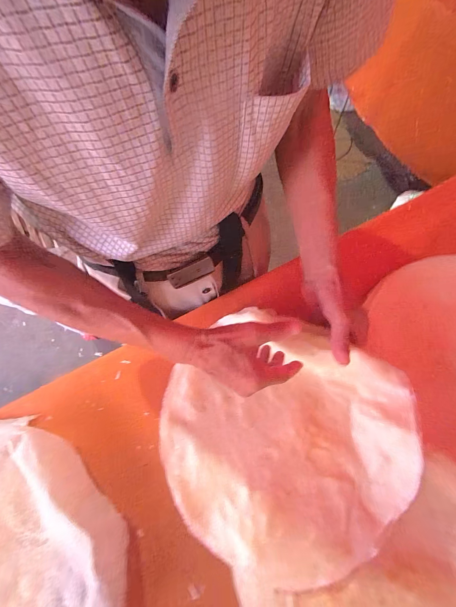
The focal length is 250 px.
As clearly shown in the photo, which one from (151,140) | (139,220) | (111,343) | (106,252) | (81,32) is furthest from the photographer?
(111,343)

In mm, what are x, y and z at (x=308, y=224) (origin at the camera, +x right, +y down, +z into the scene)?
(109, -107, 345)

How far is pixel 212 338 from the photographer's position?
0.278 m

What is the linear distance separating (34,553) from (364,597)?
1.432 ft

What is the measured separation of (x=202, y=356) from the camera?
10.98 inches

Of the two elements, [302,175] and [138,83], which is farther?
[302,175]

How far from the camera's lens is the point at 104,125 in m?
0.163

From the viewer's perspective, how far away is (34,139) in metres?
0.160

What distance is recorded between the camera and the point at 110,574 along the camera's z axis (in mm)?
328

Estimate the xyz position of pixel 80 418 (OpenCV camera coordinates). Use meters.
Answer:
(-0.235, 0.184, 0.407)

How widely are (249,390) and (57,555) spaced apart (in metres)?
0.356

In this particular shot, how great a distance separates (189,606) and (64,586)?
0.164 metres

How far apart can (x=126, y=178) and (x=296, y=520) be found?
445 millimetres

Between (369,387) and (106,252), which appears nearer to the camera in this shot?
(106,252)

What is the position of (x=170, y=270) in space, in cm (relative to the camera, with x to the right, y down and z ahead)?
(-7.9, -4.5, 34.9)

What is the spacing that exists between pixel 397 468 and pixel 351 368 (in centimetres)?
13.7

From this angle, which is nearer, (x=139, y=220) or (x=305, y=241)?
(x=139, y=220)

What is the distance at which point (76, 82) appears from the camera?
141 mm

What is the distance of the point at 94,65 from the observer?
138 mm

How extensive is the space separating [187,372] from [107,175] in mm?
301

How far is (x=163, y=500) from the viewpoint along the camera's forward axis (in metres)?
0.374

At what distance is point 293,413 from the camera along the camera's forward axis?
38.3 cm

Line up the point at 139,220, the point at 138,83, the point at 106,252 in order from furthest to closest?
the point at 106,252 → the point at 139,220 → the point at 138,83
